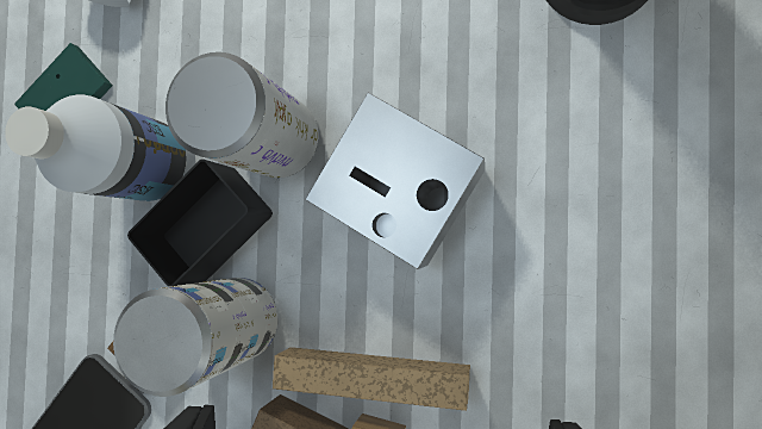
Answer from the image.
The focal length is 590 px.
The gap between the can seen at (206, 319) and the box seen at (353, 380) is 1.5 centimeters.
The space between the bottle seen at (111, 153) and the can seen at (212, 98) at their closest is 4.3 centimeters.
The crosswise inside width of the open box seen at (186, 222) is 5.2 centimeters.
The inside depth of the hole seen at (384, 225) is 1.4 centimeters.
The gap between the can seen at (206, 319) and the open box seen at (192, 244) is 1.0 centimeters.
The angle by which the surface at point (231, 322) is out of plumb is 0°.
